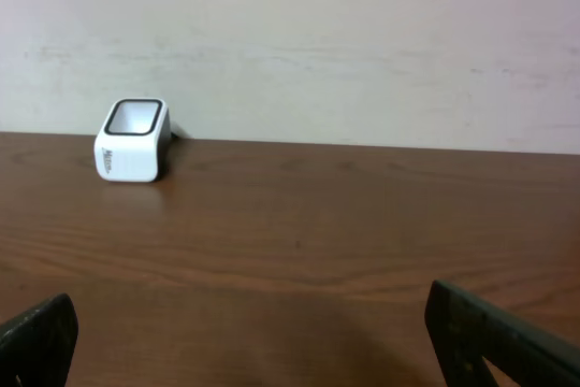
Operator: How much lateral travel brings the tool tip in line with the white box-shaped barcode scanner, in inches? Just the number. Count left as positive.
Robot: +5.8
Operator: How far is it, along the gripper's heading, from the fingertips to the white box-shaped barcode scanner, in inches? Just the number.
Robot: 14.9
